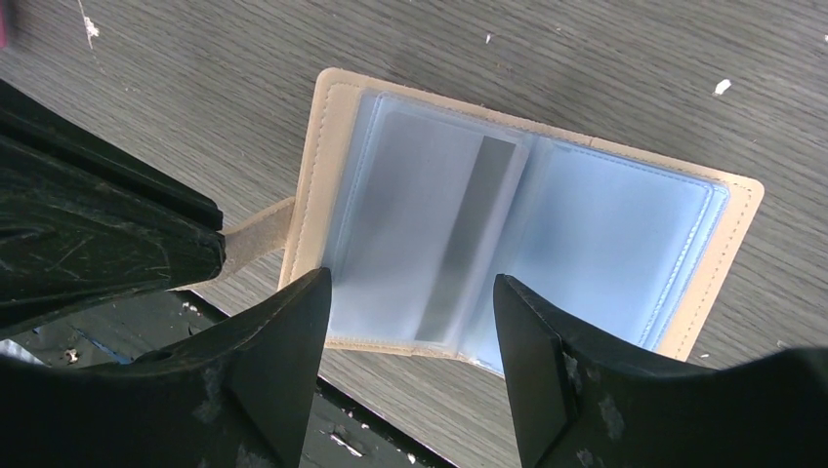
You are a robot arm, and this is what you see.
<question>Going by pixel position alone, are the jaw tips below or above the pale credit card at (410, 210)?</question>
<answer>below</answer>
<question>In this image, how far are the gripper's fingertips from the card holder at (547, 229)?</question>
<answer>approx. 5.5 centimetres</answer>
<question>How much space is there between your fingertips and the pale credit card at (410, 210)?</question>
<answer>approx. 2.6 centimetres</answer>
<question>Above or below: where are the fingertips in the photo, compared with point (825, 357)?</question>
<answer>above</answer>
